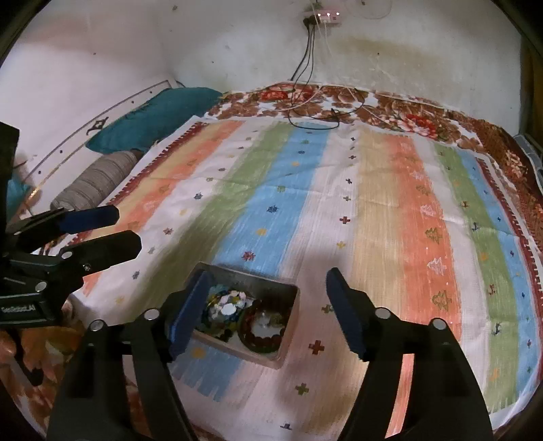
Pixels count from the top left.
Question: The spot at 112,193 is it farther from camera than the spot at 224,217?
Answer: yes

Question: how far away is the spot at 339,216 from the camera in this shot
Report lengths in millimeters.
Answer: 377

Question: How far is the spot at 124,152 from me, looking through this camera (millimeters)?
Answer: 622

Question: What's the distance to the spot at 254,321 from the camera position (millimeters)?
Answer: 261

Question: How far away from the viewer does the spot at 164,135 sit (millimeters)?
Answer: 751

